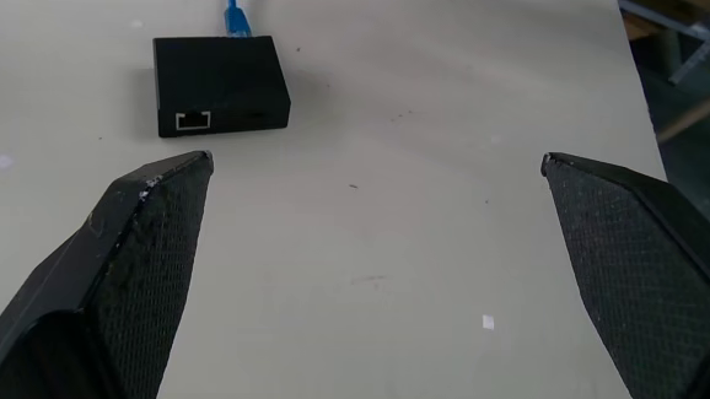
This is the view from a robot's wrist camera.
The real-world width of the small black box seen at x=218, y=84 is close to 2.1 inches.
